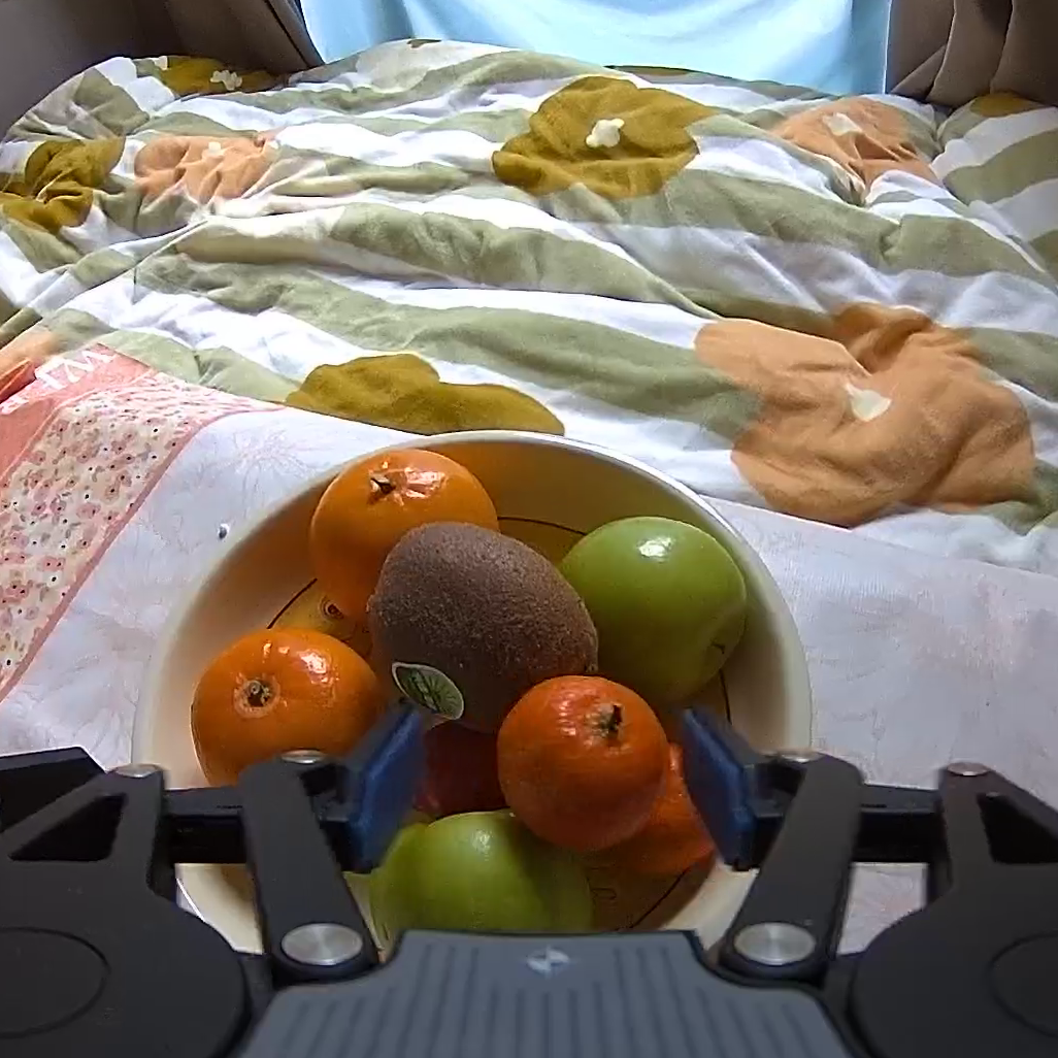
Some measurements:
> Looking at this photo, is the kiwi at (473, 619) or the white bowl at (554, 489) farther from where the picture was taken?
white bowl
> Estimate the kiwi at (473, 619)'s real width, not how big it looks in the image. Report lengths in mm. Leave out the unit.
55
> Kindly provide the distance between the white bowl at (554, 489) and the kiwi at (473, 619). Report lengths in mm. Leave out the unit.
97
